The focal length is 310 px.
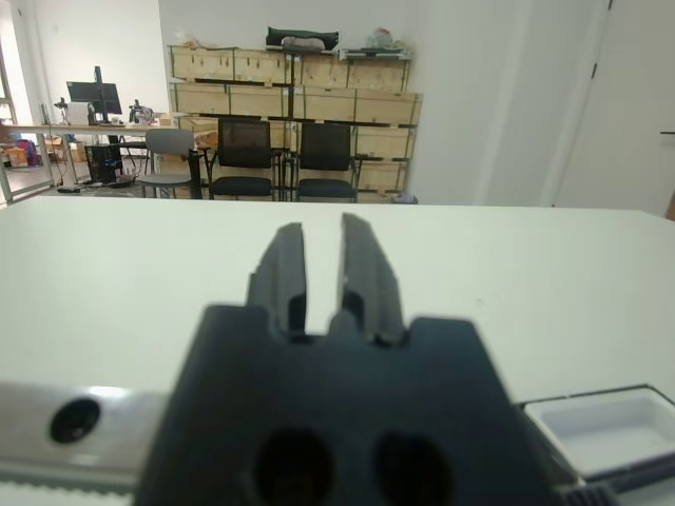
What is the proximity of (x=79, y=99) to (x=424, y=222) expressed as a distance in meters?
3.54

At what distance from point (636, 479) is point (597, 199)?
6.652ft

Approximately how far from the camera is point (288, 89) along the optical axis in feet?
8.00

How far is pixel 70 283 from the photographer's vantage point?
321 millimetres

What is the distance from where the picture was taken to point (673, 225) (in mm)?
637

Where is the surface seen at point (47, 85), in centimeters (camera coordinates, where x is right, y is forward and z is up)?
(-279.5, 313.3, 174.3)

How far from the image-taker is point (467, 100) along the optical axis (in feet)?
6.98

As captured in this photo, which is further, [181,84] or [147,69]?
[147,69]

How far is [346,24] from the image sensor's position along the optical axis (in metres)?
2.55

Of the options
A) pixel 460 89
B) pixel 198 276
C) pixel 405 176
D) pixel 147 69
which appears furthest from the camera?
pixel 147 69

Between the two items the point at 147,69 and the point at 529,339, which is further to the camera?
the point at 147,69

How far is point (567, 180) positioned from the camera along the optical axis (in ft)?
5.96

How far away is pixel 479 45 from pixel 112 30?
3335mm

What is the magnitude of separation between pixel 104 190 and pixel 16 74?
60.89 inches

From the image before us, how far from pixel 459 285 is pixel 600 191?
1.86 metres

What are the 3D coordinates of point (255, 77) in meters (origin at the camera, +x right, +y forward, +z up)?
(-0.507, 2.494, 1.422)

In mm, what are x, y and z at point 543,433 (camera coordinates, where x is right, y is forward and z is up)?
(118, 162, -95)

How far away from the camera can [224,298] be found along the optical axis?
0.30 m

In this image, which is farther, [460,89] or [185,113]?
[185,113]

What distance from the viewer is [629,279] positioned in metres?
0.38

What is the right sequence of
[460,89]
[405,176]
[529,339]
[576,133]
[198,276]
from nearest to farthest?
[529,339]
[198,276]
[576,133]
[460,89]
[405,176]

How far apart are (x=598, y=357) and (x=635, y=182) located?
179.3cm

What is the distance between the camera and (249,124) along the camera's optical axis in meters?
2.34
